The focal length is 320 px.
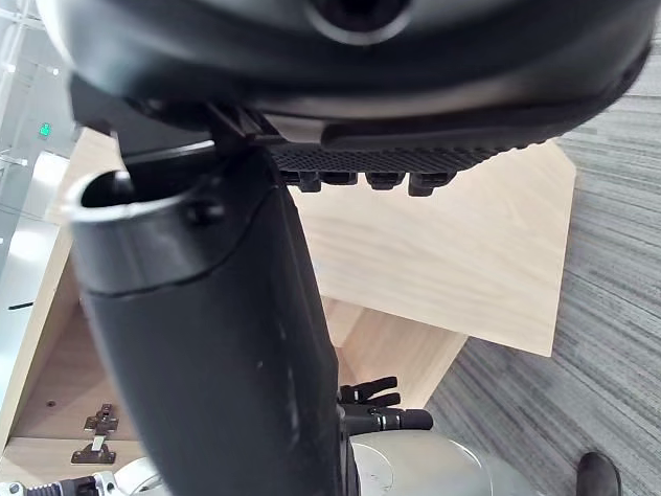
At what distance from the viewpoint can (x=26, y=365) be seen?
1.202 feet

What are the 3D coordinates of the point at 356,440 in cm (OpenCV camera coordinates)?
(2.0, 15.2, 24.8)

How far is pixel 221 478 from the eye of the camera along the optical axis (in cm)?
6.1

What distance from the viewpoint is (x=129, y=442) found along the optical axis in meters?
0.53

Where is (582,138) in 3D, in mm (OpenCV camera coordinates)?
(612, -266, 762)

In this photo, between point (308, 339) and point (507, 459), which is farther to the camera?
point (507, 459)

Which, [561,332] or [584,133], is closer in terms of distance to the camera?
[561,332]

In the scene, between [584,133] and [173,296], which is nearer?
[173,296]

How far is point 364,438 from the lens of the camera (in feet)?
0.82

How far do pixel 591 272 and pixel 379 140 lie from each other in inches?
32.04

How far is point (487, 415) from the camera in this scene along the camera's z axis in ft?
2.42

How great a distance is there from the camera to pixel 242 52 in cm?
4.0

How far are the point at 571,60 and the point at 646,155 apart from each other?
2.882 feet

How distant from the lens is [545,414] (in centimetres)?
64.5

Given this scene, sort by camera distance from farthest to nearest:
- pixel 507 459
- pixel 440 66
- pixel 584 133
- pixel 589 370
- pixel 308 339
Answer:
pixel 584 133 > pixel 507 459 > pixel 589 370 > pixel 308 339 > pixel 440 66

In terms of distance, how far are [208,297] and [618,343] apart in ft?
2.60

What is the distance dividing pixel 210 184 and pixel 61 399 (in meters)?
0.67

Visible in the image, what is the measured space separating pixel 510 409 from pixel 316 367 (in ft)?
2.73

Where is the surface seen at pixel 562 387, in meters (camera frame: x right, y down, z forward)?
(0.473, 0.286, 0.635)

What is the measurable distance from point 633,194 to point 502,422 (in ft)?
1.84

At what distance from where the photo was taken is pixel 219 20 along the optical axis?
3.8cm

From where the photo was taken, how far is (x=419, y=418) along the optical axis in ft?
0.98

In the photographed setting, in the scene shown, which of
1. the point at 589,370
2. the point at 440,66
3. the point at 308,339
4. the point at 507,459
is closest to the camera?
the point at 440,66
